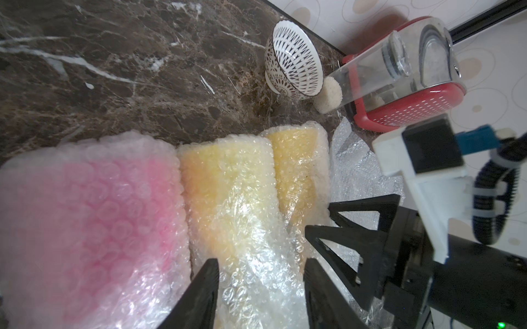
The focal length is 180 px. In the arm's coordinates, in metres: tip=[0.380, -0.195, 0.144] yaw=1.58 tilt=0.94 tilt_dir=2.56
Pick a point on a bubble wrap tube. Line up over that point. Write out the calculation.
Bubble wrap tube: pixel (96, 252)
Where the gripper would land: (215, 253)
Offset right in the image ≈ -0.069 m
Offset up in the image ≈ 0.008 m
Image right, in the arm's axes = (cos(yaw), sin(yaw)) = (cos(1.58), sin(1.58)) = (-0.009, 1.000)
Image up, in the arm's axes = (-sin(yaw), cos(yaw)) = (-1.000, -0.009)
Move = offset right × image right + offset up × image up = -0.069 × (-0.009, 1.000) + 0.008 × (-1.000, -0.009) = (-0.007, -0.069) m
New position = tip + move = (0.380, -0.195) + (-0.007, -0.069) = (0.373, -0.264) m
Length of the move = √((-0.007)² + (-0.069)²) = 0.069 m
Lined up before the move (within 0.02 m)? 0.069 ≥ 0.02, so no
